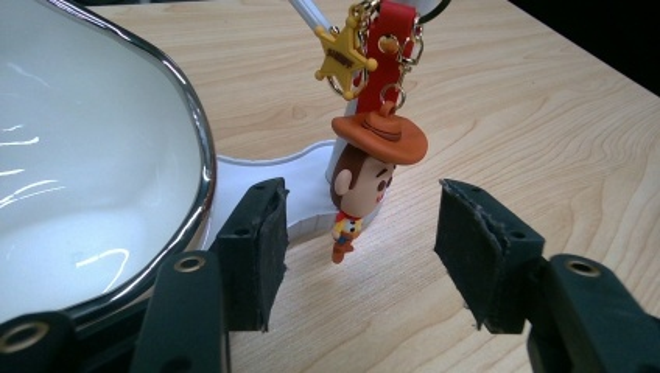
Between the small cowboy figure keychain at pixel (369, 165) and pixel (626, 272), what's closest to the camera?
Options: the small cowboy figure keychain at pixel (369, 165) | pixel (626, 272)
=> the small cowboy figure keychain at pixel (369, 165)
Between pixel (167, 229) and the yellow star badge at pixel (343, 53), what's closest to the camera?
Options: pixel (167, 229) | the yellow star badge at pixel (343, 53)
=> the yellow star badge at pixel (343, 53)
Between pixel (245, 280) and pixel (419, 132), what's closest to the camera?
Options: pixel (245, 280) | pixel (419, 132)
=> pixel (245, 280)
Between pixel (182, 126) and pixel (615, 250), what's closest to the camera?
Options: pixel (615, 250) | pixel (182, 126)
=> pixel (182, 126)
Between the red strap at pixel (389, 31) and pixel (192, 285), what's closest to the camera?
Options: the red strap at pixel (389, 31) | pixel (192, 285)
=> pixel (192, 285)
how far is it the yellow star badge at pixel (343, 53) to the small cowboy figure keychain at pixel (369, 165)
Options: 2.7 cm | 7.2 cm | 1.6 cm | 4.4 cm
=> 4.4 cm
